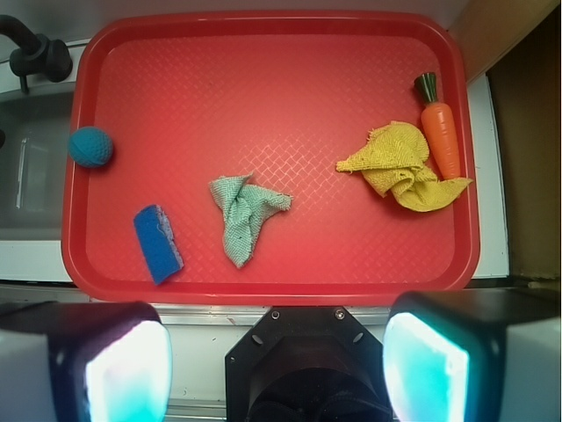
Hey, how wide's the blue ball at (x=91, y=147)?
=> My estimate is 0.044 m.
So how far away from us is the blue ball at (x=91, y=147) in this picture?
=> Close to 0.289 m.
